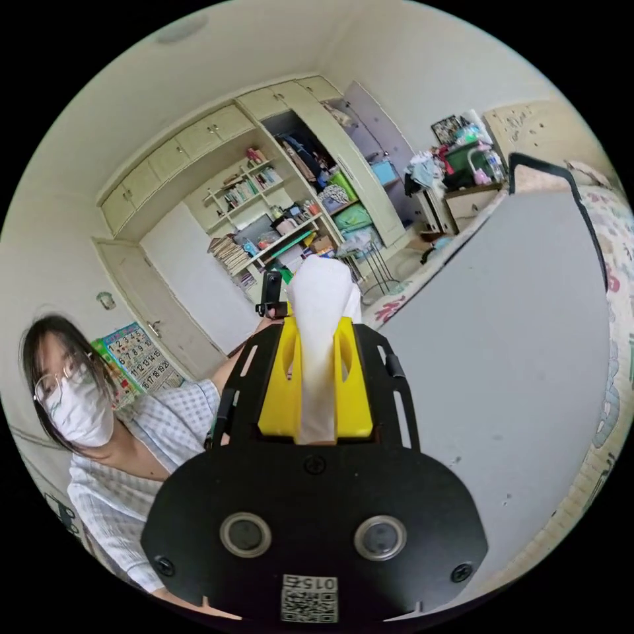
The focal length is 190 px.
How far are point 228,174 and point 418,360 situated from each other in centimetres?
288.4

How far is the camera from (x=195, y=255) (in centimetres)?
205.9

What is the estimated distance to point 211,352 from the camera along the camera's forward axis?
220.5 centimetres

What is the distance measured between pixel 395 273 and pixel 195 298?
8.149 feet

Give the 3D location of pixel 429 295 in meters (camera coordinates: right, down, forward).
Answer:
(0.245, -0.056, 0.365)

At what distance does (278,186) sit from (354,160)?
1007 millimetres

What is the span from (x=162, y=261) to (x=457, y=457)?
9.983ft

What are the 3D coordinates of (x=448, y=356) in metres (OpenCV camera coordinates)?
(0.186, 0.051, 0.224)

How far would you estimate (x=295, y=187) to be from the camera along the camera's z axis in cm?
183.4

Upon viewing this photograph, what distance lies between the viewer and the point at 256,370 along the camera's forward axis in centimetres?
7.9

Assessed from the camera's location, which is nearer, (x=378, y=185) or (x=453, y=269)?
(x=453, y=269)

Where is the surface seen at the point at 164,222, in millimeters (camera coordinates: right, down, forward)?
(-2076, -1325, 1801)

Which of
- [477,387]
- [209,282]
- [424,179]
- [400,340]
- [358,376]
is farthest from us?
[209,282]

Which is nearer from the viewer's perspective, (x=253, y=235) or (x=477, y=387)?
(x=477, y=387)

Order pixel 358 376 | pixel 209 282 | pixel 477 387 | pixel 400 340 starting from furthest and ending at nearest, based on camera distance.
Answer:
1. pixel 209 282
2. pixel 400 340
3. pixel 477 387
4. pixel 358 376

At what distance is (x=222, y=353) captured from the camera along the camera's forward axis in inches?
95.52

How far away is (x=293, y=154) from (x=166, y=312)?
2.287 meters

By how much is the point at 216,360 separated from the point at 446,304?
250.7 centimetres

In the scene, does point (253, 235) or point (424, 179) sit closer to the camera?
point (424, 179)

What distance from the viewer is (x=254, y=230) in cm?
203.0

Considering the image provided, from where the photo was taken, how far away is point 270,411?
0.064 meters

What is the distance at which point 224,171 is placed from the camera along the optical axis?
5.971 ft

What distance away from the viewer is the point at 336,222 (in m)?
1.968
